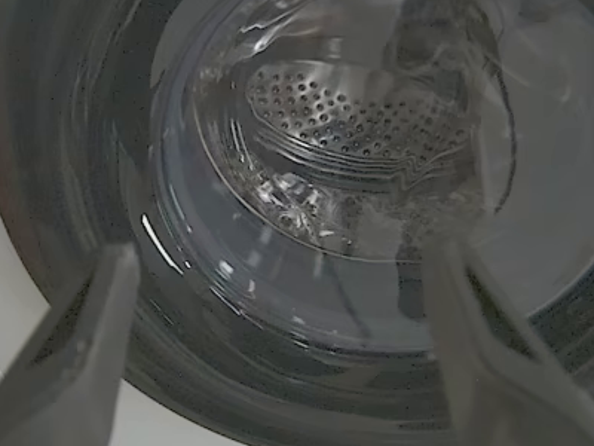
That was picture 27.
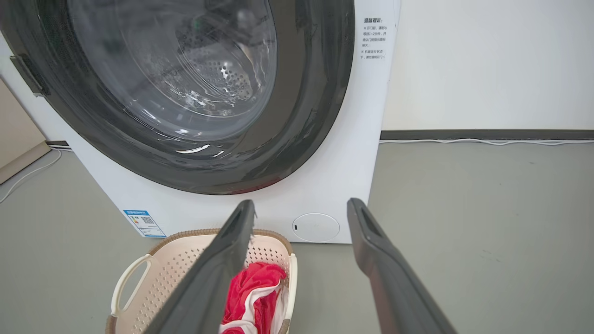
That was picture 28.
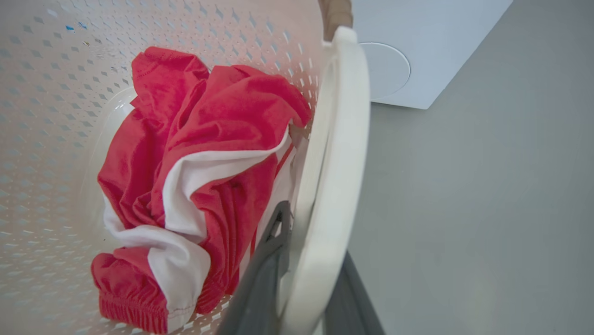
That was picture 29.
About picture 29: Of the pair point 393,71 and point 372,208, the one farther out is point 372,208.
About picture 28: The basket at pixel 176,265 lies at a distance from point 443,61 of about 34 in.
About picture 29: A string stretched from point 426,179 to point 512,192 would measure 5 in.
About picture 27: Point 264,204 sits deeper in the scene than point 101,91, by 3 in.
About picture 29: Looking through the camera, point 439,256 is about 13 in away.
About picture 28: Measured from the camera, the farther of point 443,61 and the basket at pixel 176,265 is point 443,61.
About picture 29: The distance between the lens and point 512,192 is 13 in.
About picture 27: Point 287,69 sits 18 in from the camera.
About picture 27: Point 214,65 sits 18 in from the camera.
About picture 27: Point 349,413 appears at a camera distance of 21 in.
